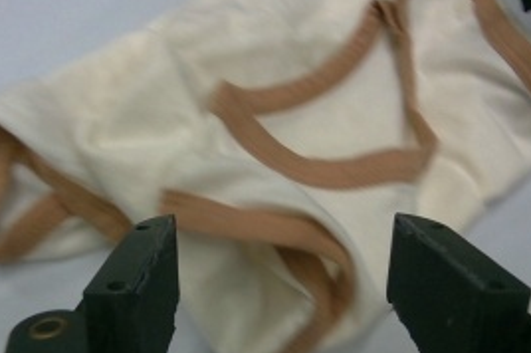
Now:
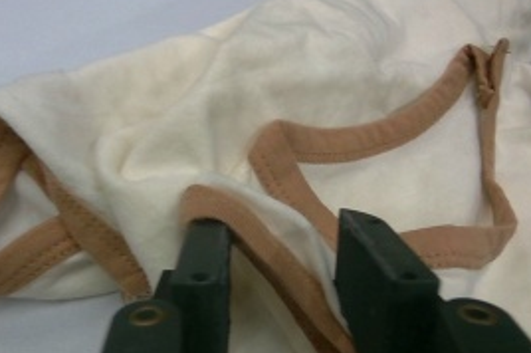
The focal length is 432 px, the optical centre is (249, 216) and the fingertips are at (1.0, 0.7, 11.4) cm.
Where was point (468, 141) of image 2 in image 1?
[389, 78]
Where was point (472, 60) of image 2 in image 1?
[379, 10]
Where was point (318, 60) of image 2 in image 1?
[240, 34]
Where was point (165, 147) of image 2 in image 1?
[129, 124]
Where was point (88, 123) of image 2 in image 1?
[64, 116]
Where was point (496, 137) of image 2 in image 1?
[415, 70]
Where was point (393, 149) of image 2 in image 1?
[325, 96]
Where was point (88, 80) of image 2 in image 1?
[58, 82]
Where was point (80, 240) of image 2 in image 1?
[72, 208]
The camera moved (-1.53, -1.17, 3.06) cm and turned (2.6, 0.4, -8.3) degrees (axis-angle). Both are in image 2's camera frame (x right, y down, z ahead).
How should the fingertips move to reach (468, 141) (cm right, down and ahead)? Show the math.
Match in image 1: (389, 78)
Lens distortion: small
Without the rotation = (389, 78) rotated by (-2.6, -0.4, 8.3) degrees = (401, 121)
Shift in x = 401 - 468 = -67 px
Pixels from centre = 401 - 249 = 152 px
Depth = (focal length · move right - pixels from centre · move ahead) / shift = (432 · (-1.53) - 152 · 3.06) / (-67) = (-660.96 - 465.12) / (-67) = -1126.08 / (-67) = 16.8 cm
Right of the camera = (x - centre x) · depth / focal length = (468 - 249) · 16.8 / 432 = 8.5 cm
Down from the camera = (y - centre y) · depth / focal length = (141 - 216) · 16.8 / 432 = -2.9 cm
Offset = (right, down, depth) - fingertips = (8.5, -2.9, 16.8) - (1.0, 0.7, 11.4) = (7.5, -3.6, 5.4) cm
Between the fingers? no
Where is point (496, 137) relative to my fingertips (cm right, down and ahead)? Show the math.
Match in image 1: (415, 70)
Lens distortion: small
Without the rotation = (415, 70) rotated by (-2.6, -0.4, 8.3) degrees = (427, 117)
Shift in x = 427 - 496 = -69 px
Pixels from centre = 427 - 249 = 178 px
Depth = (focal length · move right - pixels from centre · move ahead) / shift = (432 · (-1.53) - 178 · 3.06) / (-69) = (-660.96 - 544.68) / (-69) = -1205.64 / (-69) = 17.5 cm
Right of the camera = (x - centre x) · depth / focal length = (496 - 249) · 17.5 / 432 = 10.0 cm
Down from the camera = (y - centre y) · depth / focal length = (137 - 216) · 17.5 / 432 = -3.2 cm
Offset = (right, down, depth) - fingertips = (10.0, -3.2, 17.5) - (1.0, 0.7, 11.4) = (9.0, -3.9, 6.1) cm
Between the fingers? no
